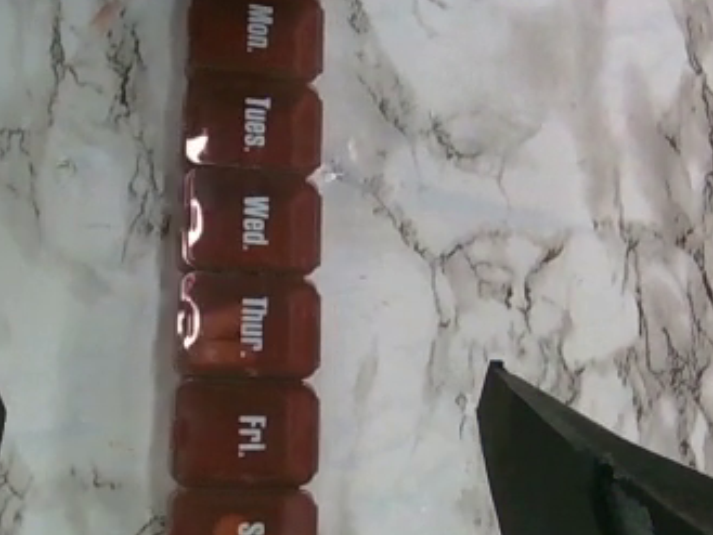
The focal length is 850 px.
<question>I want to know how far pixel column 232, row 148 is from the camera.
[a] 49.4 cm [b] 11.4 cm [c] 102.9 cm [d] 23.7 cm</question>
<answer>d</answer>
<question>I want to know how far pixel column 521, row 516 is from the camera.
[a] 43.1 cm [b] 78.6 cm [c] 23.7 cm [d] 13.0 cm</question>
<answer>d</answer>
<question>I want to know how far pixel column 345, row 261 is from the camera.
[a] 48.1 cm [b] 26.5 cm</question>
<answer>b</answer>
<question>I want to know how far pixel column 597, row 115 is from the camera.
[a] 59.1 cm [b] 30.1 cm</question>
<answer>b</answer>
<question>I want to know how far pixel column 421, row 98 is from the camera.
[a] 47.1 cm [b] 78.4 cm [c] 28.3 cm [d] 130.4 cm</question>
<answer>c</answer>
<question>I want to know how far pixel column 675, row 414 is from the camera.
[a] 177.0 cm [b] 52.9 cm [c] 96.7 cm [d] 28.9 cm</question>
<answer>d</answer>
